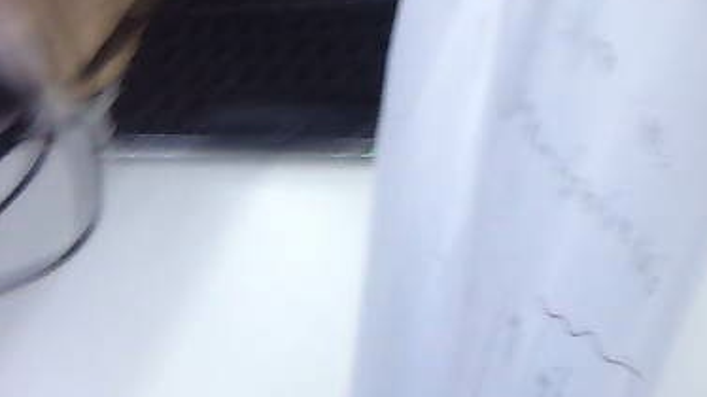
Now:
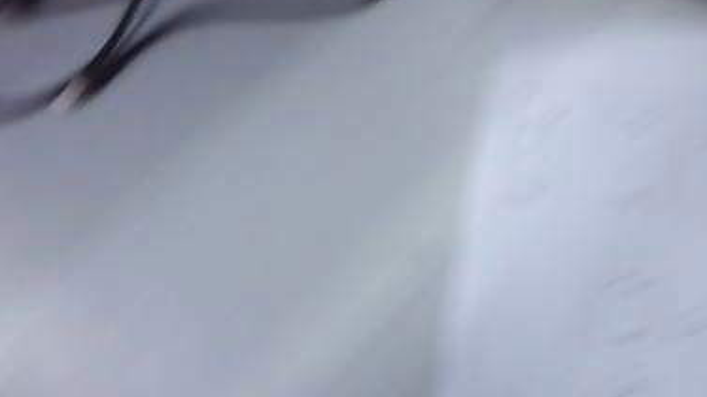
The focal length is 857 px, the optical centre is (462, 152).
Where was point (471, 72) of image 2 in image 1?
[154, 286]
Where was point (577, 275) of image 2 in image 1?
out of view
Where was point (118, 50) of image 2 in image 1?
out of view
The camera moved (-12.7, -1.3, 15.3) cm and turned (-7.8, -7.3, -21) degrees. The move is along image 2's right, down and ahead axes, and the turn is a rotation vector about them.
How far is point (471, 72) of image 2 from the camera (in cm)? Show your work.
Same point in image 1: (154, 286)
Lens distortion: small
Without the rotation = (154, 286) rotated by (7.8, 7.3, 21) degrees = (266, 73)
Shift in x = 266 − 471 = -205 px
Pixels from centre = 266 − 462 = -196 px
Depth = (focal length × move right − pixels from centre × move ahead) / shift = (857 × (-12.7) − (-196) × 15.3) / (-205) = (-10883.9 − (-2998.8)) / (-205) = -7885.1 / (-205) = 38.5 cm
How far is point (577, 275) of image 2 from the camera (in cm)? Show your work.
Same point in image 1: out of view, so can't triangulate
Estimated depth ≈ 33.4 cm
